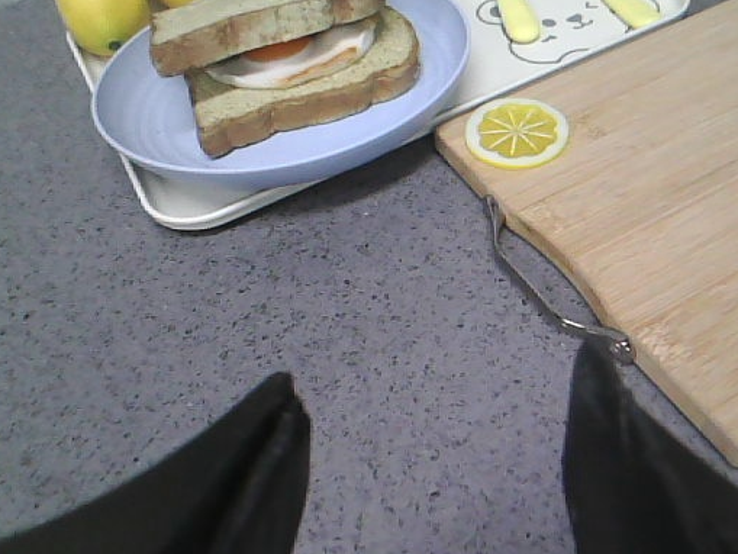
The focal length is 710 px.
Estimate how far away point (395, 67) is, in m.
0.419
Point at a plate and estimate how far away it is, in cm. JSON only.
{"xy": [139, 109], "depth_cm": 44.3}
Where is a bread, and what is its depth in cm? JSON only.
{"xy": [300, 2], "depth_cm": 39.3}
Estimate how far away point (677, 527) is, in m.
0.082
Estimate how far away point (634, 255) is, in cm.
33.4
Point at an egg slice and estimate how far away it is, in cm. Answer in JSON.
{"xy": [282, 65], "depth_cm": 41.3}
